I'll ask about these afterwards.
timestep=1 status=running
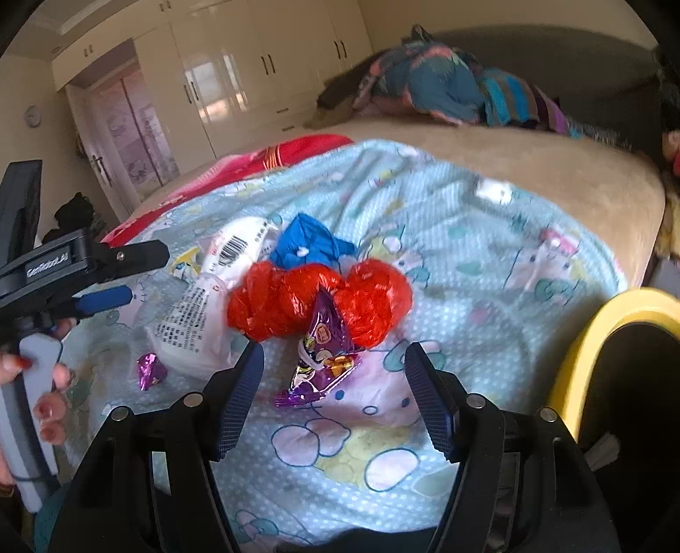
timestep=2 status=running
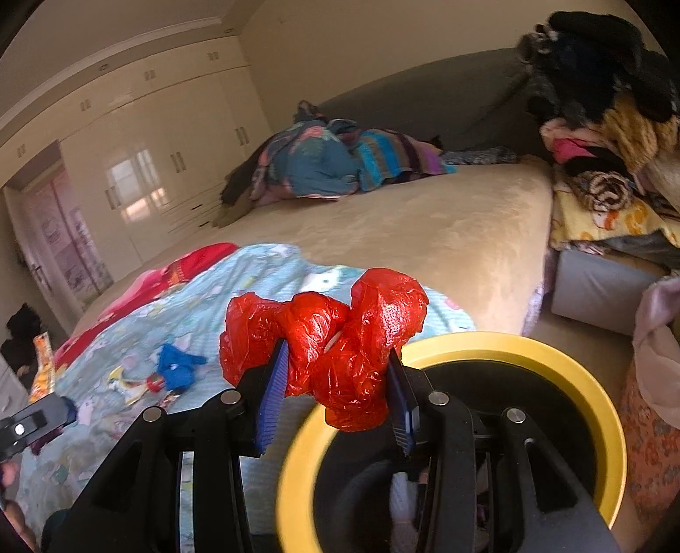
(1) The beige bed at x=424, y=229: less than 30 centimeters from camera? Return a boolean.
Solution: False
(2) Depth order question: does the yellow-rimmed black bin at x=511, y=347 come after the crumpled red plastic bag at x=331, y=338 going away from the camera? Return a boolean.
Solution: True
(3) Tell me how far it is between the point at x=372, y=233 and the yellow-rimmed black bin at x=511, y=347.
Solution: Approximately 47.6 centimeters.
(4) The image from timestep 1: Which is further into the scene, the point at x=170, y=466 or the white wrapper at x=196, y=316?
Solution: The white wrapper at x=196, y=316 is more distant.
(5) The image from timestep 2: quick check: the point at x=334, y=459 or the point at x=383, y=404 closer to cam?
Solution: The point at x=383, y=404, I think.
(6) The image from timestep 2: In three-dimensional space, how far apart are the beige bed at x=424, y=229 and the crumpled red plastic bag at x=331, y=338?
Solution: My estimate is 51.0 centimeters.
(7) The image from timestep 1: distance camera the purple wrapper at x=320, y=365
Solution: 15.5 centimeters.
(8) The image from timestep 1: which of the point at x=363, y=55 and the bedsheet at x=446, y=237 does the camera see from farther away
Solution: The point at x=363, y=55 is deeper.
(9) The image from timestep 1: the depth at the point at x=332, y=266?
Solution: Approximately 23.9 centimeters.
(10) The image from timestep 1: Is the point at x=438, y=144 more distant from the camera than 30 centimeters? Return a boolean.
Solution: True
